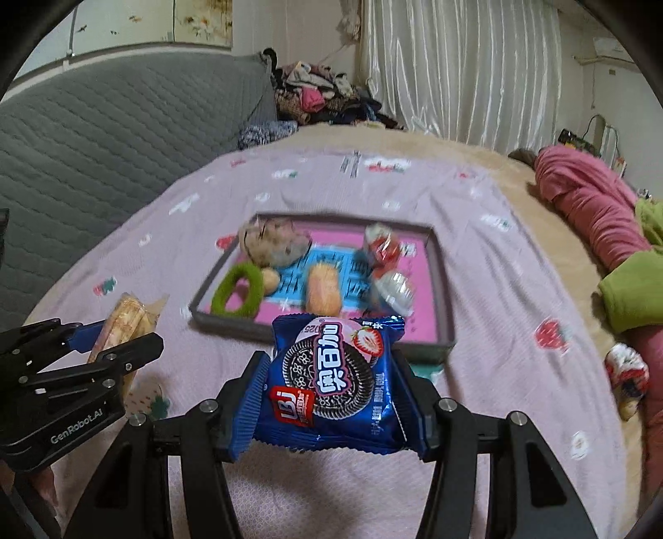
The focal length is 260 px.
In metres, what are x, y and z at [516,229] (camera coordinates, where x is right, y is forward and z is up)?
(0.410, 0.435, 0.133)

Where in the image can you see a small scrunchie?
(625, 373)

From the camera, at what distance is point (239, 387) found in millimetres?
82

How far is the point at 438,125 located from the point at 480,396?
2495 millimetres

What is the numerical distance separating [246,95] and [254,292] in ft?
4.372

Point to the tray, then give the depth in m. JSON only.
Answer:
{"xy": [441, 265], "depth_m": 0.323}

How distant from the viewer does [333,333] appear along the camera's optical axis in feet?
0.365

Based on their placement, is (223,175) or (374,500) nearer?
(374,500)

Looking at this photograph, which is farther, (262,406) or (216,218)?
(216,218)

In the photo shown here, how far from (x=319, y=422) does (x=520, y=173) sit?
52.23 inches

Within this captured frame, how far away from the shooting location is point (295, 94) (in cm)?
135.9

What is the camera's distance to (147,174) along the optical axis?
0.603 metres

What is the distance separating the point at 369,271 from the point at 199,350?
0.794 ft

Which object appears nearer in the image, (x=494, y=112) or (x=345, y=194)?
(x=345, y=194)

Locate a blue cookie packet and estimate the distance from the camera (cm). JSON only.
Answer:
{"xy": [331, 381], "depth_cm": 9.5}

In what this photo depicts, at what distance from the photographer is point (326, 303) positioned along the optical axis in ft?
0.898

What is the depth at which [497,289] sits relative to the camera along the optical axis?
31.3 cm

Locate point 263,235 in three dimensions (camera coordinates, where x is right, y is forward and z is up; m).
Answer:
(-0.092, 0.346, 0.077)

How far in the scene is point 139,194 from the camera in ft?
1.920

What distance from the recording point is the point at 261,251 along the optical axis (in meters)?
0.327
